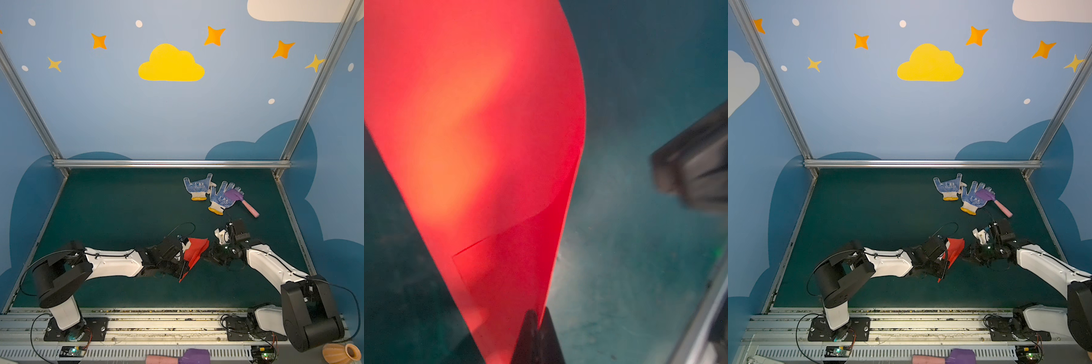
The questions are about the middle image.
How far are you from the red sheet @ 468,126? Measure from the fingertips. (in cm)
8.4
